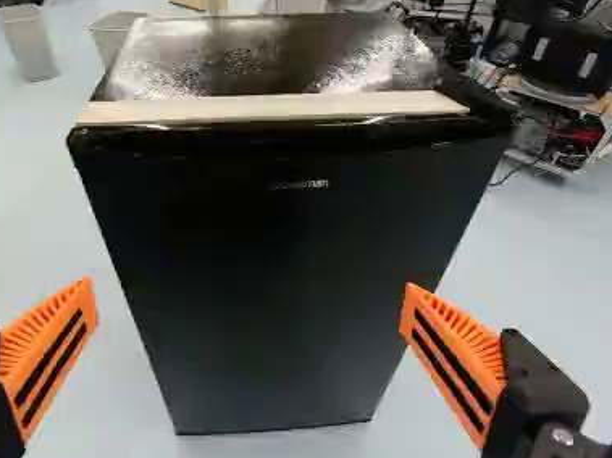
Compared to the pale strip, which way vertically is the fridge located at (278,273) in the image, down or up?
Options: down | up
-> down
Considering the gripper fingers open to 0.69m, is the fridge located at (278,273) too wide to fit between them?
Options: Yes | No
-> No
